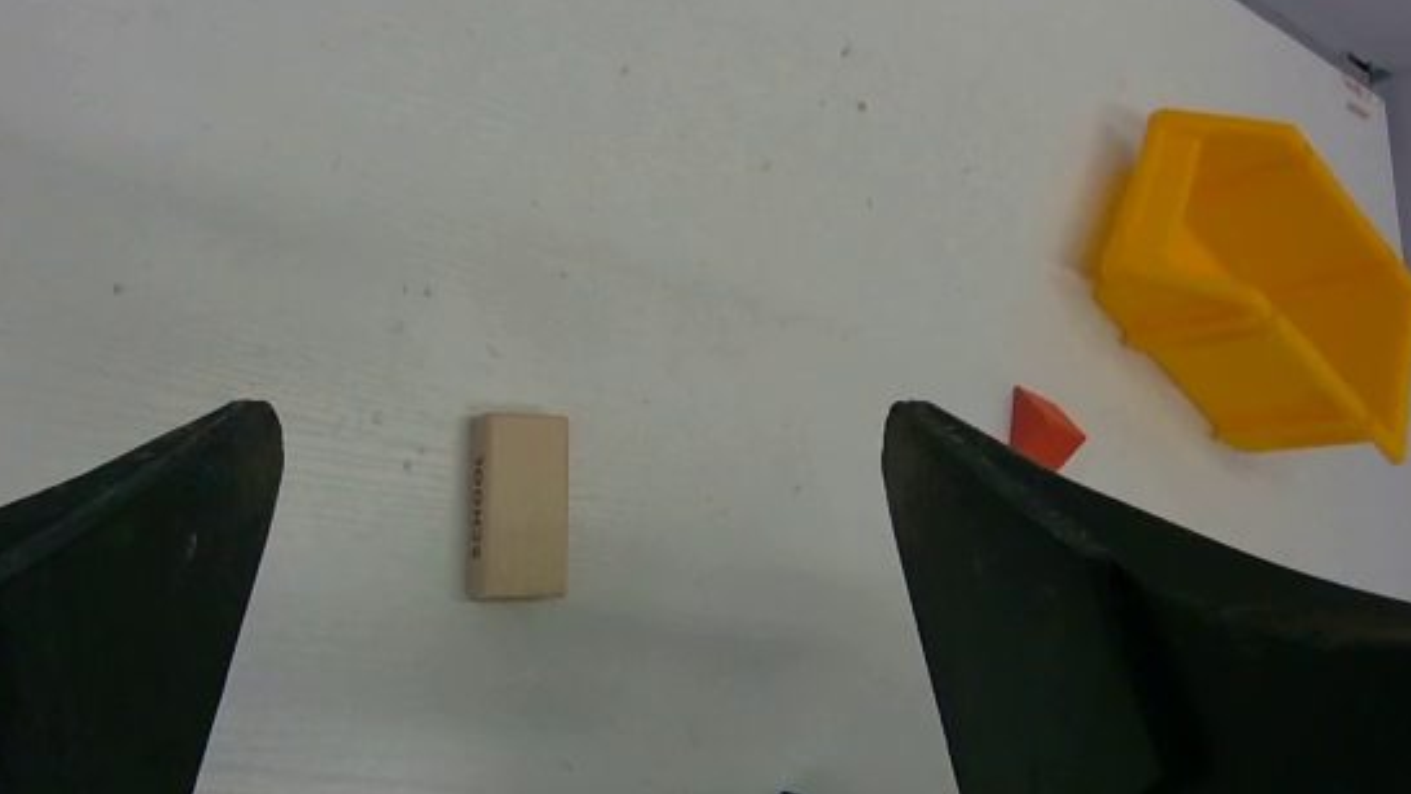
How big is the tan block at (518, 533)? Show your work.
Real size: about 6.0 cm
Endpoints: (517, 599), (520, 413)
Size in pixels = sqrt((520 - 517)^2 + (599 - 413)^2) = 186 px
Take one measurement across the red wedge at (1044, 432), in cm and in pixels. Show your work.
Real size: about 3.5 cm
Endpoints: (1010, 413), (1075, 450)
Size in pixels = sqrt((1075 - 1010)^2 + (450 - 413)^2) = 75 px
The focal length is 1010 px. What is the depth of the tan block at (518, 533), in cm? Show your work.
Depth = focal length * real size / size in pixels = 1010 * 6.0 / 186 = 32.6 cm
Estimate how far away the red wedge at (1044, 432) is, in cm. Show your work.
Depth = focal length * real size / size in pixels = 1010 * 3.5 / 75 = 47.1 cm
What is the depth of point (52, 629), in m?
0.091
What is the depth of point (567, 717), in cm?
33.4
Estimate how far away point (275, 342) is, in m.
0.311
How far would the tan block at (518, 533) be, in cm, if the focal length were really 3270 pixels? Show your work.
Depth = focal length * real size / size in pixels = 3270 * 6.0 / 186 = 105.5 cm
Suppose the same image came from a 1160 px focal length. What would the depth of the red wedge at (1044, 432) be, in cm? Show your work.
Depth = focal length * real size / size in pixels = 1160 * 3.5 / 75 = 54.1 cm
